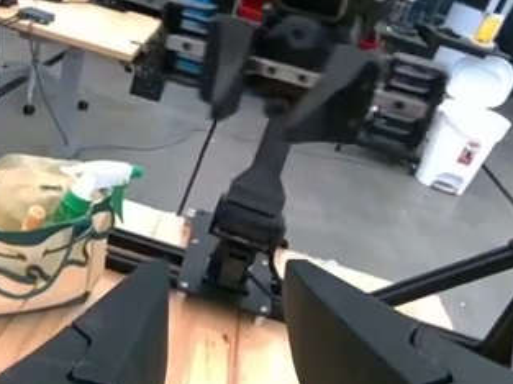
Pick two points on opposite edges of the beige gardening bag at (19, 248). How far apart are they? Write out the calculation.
Real size ≈ 17.7 cm
Edges: (9, 156), (27, 311)
Size in pixels = √((27 - 9)² + (311 - 156)²) = 156 px
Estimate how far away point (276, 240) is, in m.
0.656
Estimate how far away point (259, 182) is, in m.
0.650
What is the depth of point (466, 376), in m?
0.060
